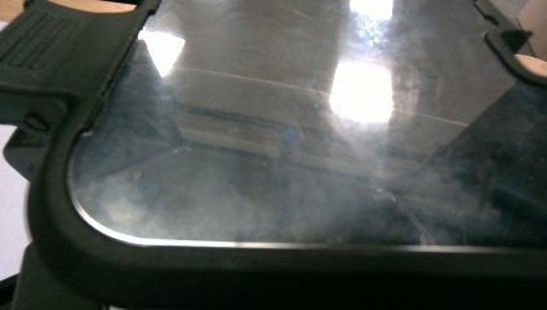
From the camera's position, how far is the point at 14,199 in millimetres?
125
